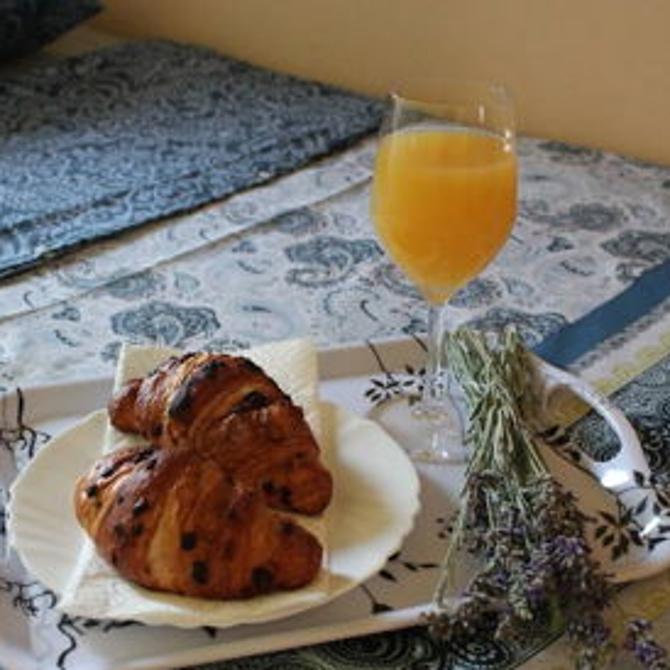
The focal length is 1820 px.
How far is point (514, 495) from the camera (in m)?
0.933
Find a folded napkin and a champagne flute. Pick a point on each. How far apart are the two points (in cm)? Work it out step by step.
Folded napkin: at (191, 610), depth ≈ 85.3 cm
Champagne flute: at (441, 223), depth ≈ 99.8 cm
Gap across the image ≈ 23.3 cm
Depth gap = 99.8 - 85.3 = 14.5 cm
Total distance = sqrt(gap across the image^2 + depth gap^2) = sqrt(23.3^2 + 14.5^2) = 27.4 cm
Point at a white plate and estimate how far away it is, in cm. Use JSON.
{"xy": [346, 556], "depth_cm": 90.3}
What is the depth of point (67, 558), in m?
0.889
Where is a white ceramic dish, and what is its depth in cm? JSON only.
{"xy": [350, 612], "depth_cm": 89.5}
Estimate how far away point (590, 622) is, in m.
0.861
